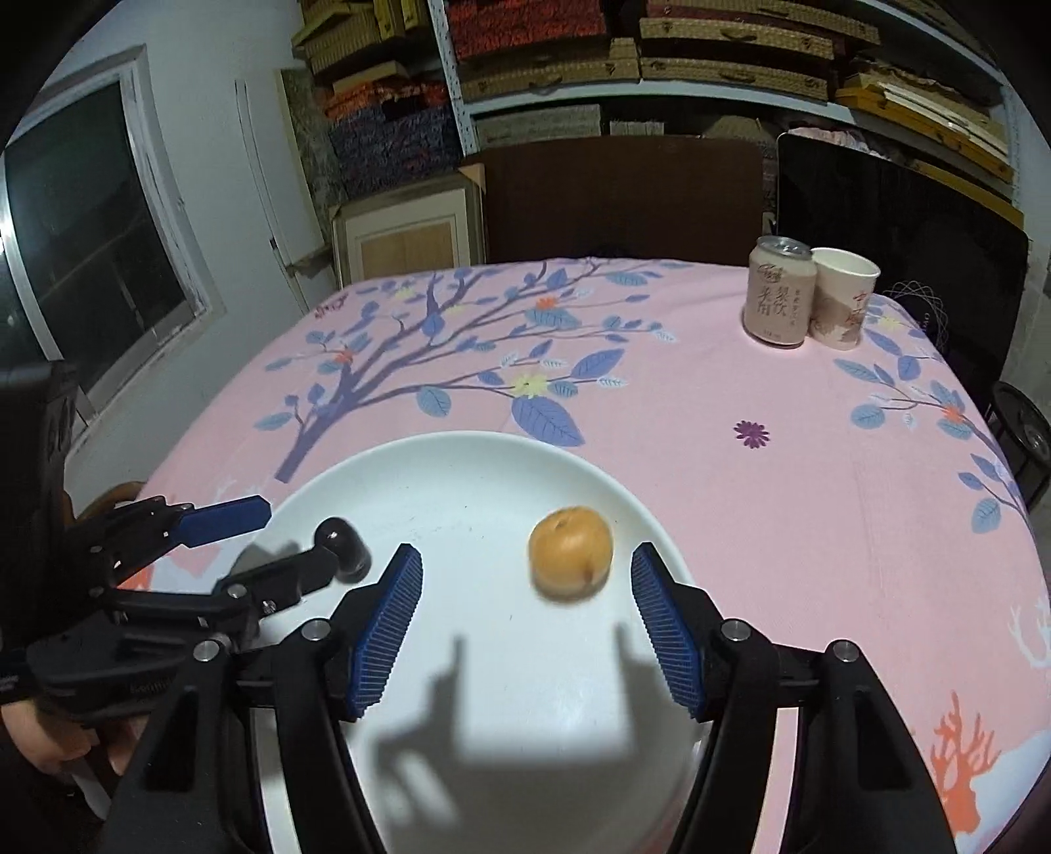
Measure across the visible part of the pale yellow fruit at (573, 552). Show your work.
Actual size ≈ 3.7 cm
Edges: (529, 557), (612, 548)
Size in pixels = √((612 − 529)² + (557 − 548)²) = 83 px
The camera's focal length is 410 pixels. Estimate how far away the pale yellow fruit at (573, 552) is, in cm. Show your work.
Depth = focal length × actual size ÷ size in pixels = 410 × 3.7 ÷ 83 = 18.3 cm
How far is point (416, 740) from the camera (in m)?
0.143
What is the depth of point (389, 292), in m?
0.528
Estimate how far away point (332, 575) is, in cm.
14.9
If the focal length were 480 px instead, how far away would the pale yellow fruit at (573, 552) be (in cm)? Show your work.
Depth = focal length × actual size ÷ size in pixels = 480 × 3.7 ÷ 83 = 21.4 cm
